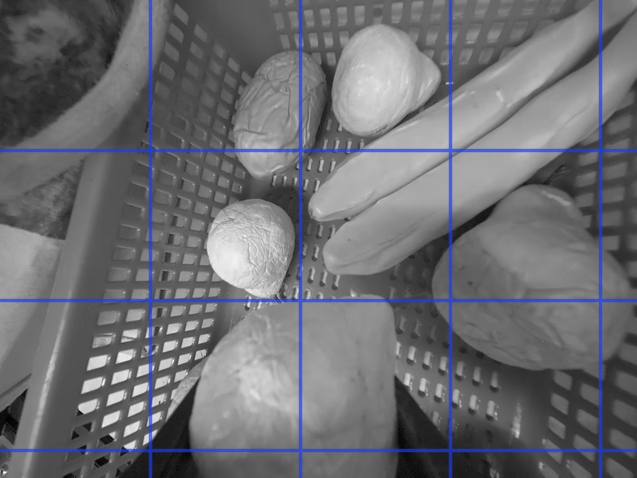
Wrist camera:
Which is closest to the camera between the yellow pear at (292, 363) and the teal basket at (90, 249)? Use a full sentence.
Depth-wise, of the yellow pear at (292, 363) and the teal basket at (90, 249), the nearer is the yellow pear.
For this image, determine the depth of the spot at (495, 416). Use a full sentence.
In camera coordinates, the spot at (495, 416) has a depth of 16.5 cm.
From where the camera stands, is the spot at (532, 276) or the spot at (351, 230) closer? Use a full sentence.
Comparing the spot at (532, 276) and the spot at (351, 230), the smaller distance from the camera belongs to the spot at (532, 276).
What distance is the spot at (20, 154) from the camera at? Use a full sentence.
The spot at (20, 154) lies at roughly 7.7 cm from the camera.
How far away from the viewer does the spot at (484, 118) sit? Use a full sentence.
From the lens, the spot at (484, 118) is about 14.8 cm away.
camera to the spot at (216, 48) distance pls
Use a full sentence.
The distance between the camera and the spot at (216, 48) comes out to 16.1 cm.
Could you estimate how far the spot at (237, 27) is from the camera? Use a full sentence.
From the lens, the spot at (237, 27) is about 16.6 cm away.
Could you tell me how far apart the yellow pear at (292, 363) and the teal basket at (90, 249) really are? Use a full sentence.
A string stretched from the yellow pear at (292, 363) to the teal basket at (90, 249) would measure 11.8 cm.
